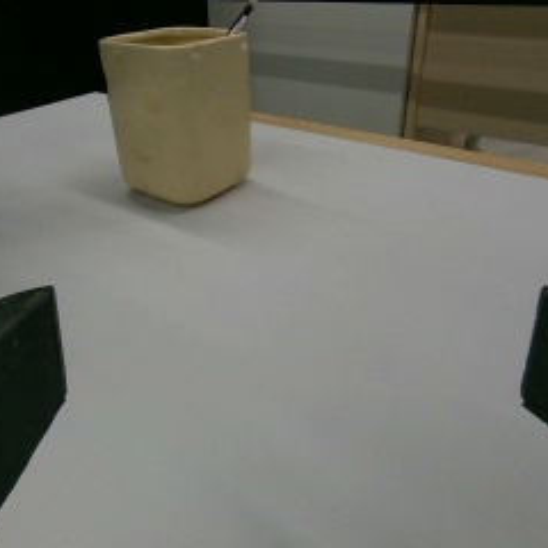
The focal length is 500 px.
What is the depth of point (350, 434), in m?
0.186
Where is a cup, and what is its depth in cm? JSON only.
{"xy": [176, 67], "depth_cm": 30.3}
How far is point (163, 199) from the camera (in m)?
0.362
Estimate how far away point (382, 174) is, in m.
0.401
